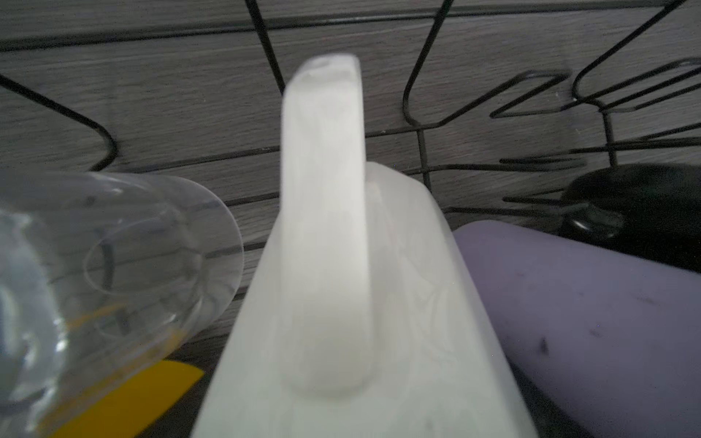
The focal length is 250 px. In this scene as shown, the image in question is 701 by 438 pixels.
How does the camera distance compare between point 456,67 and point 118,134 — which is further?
point 456,67

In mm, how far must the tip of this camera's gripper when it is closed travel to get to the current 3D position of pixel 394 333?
47

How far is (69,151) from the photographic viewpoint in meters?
0.142

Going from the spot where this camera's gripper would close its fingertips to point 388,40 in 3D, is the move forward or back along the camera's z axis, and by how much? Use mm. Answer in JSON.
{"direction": "forward", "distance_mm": 81}

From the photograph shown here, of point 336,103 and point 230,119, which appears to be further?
point 230,119

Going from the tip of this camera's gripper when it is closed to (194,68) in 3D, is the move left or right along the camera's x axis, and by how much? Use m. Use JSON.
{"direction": "left", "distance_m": 0.104}

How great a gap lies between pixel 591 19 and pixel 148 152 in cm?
35.4

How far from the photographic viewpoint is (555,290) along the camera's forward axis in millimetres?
86

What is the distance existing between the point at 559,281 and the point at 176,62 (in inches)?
8.92

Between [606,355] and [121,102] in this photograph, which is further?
[121,102]

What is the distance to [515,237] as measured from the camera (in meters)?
0.120

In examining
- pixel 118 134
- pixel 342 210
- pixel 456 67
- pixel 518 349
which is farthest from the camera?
pixel 456 67

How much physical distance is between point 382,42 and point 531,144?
0.138 m

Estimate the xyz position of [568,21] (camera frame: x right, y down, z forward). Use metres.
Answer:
(0.176, -0.148, 0.203)

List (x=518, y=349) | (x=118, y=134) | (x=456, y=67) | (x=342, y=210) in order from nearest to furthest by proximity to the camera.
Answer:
(x=342, y=210) < (x=518, y=349) < (x=118, y=134) < (x=456, y=67)

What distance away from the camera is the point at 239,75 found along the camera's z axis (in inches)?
6.26

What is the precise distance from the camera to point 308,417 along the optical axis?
0.158 ft

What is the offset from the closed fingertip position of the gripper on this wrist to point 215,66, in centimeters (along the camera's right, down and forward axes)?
(-9.1, -13.7, 6.2)

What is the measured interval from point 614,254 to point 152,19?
26.1 centimetres

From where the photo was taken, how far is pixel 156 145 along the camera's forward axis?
15.0 cm

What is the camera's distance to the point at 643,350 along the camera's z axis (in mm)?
61

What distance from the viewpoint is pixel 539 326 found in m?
0.085

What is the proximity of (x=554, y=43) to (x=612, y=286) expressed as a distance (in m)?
0.214

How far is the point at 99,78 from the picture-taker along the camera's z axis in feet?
0.479

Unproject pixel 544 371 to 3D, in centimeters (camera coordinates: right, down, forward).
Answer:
(6.1, 4.9, 8.0)

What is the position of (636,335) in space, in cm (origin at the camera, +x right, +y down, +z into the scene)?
(7.2, 3.1, 6.3)

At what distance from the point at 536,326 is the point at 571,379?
0.63 inches
